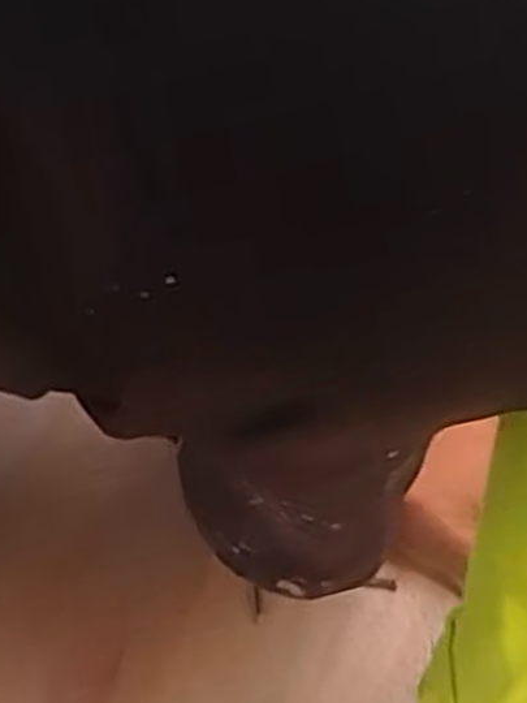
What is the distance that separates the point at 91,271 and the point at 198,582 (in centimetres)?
23.5

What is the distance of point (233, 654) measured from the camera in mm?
433

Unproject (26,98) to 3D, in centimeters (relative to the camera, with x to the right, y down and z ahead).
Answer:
(-5.8, -6.1, 25.0)

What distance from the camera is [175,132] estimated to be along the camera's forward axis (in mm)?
243

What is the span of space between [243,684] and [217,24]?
289mm

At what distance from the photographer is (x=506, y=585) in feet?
0.884

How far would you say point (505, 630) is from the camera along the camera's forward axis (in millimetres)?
267

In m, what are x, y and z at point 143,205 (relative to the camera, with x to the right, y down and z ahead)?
(-0.029, -0.036, 0.250)

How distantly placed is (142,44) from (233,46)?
0.024 m

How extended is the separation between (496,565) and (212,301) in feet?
0.359

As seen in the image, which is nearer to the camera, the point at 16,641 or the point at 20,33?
the point at 20,33

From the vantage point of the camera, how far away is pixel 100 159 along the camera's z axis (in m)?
0.251

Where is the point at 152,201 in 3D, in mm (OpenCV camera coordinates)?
(-27, -36, 249)

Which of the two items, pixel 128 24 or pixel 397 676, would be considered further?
pixel 397 676

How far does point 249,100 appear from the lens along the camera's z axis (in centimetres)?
23.3

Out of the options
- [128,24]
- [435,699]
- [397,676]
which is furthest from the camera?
[397,676]

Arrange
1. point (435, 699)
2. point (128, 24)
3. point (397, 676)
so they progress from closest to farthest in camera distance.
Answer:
1. point (128, 24)
2. point (435, 699)
3. point (397, 676)

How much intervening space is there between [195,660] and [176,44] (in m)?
0.282

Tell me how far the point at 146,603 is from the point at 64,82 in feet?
0.875

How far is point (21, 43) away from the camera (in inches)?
9.72

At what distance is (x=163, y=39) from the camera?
239 millimetres

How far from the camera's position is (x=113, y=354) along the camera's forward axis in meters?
0.255
